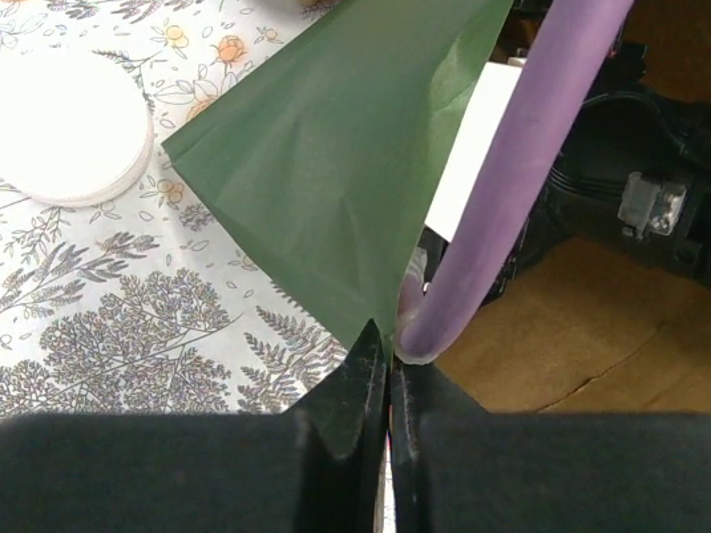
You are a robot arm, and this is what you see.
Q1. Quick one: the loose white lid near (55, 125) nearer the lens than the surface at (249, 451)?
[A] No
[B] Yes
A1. [A]

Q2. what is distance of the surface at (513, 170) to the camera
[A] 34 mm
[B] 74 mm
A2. [B]

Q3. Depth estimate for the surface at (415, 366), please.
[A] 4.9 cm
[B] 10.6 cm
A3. [B]

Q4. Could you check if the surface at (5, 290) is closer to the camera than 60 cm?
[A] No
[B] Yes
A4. [B]

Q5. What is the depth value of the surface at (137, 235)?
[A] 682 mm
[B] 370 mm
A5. [B]

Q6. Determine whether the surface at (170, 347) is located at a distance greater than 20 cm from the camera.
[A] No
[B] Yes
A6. [B]

